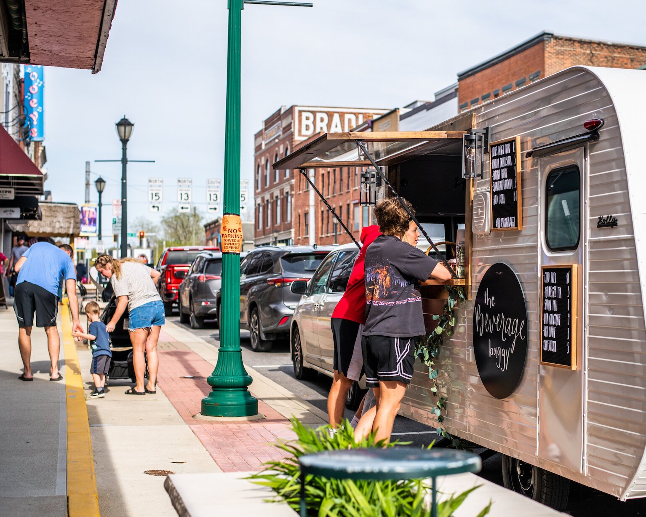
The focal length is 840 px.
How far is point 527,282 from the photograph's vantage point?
522 centimetres

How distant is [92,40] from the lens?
21.1 ft

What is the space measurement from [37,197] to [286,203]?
41.8 meters

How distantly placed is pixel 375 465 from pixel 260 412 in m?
6.23

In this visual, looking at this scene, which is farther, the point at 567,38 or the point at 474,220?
the point at 567,38

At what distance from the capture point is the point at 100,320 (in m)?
10.1

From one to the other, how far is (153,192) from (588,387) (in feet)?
134

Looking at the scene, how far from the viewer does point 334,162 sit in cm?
785

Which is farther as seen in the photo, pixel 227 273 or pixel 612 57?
pixel 612 57

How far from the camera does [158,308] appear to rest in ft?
31.5

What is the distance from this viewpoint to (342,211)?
2196 inches

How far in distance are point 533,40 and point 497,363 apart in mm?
31060

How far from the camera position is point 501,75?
3628 cm

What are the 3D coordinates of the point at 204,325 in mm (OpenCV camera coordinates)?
(-2838, 1607, 20117)

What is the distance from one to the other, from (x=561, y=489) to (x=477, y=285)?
146cm

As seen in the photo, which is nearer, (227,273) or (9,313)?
(227,273)

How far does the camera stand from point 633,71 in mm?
4784

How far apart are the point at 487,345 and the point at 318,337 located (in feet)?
15.9

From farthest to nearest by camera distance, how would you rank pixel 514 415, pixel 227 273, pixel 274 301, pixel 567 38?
pixel 567 38 → pixel 274 301 → pixel 227 273 → pixel 514 415

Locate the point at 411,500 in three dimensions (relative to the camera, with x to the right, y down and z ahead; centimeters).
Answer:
(42, 115, 399)

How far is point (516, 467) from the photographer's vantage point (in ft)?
18.5

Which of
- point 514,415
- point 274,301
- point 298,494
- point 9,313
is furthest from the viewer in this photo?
point 9,313

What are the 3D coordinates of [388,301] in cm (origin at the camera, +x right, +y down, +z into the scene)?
(45, 29, 575)
